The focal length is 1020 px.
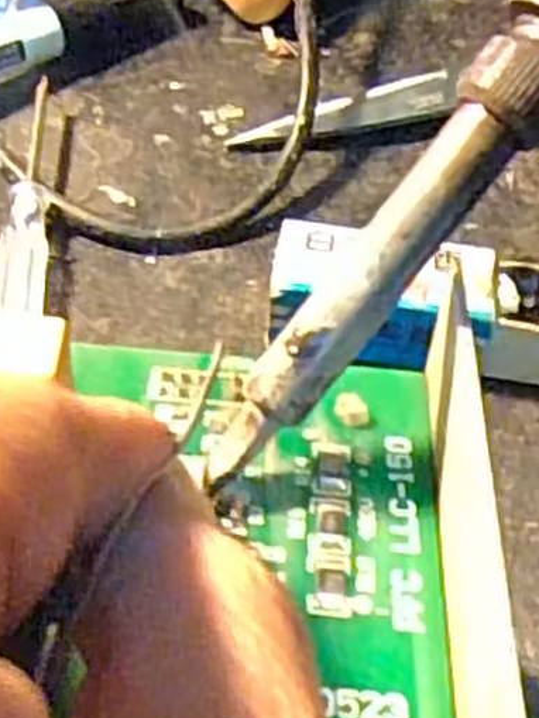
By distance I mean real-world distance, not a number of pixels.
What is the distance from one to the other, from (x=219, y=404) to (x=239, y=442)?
1.4 cm

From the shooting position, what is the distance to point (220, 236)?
247mm

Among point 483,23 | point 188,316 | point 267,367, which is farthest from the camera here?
point 483,23

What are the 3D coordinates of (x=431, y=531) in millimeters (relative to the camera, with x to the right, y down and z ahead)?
(19, 21, 127)

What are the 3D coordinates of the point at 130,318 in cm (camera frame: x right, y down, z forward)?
(-3.2, -0.9, 23.2)

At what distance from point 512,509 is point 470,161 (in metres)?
0.10

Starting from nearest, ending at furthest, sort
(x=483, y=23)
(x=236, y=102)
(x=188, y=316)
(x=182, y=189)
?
(x=188, y=316) → (x=182, y=189) → (x=236, y=102) → (x=483, y=23)

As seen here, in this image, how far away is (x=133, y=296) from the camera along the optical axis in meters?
0.24

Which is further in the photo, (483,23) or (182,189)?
(483,23)

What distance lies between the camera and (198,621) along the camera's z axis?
8.2cm

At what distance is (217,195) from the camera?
0.855 feet

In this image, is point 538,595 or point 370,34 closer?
point 538,595

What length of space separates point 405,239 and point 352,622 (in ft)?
0.14

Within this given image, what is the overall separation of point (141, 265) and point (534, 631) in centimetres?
11.9

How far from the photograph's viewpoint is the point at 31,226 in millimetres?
235

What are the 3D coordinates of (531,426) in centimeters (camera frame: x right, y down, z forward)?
(5.4, 1.4, 21.8)

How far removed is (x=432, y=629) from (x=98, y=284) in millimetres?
142

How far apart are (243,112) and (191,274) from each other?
2.54 inches

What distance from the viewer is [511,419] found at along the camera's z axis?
0.22m

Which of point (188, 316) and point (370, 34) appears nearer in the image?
point (188, 316)

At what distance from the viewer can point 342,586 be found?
0.394ft

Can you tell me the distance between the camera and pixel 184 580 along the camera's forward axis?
0.09 m

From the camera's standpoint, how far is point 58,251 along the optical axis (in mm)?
243
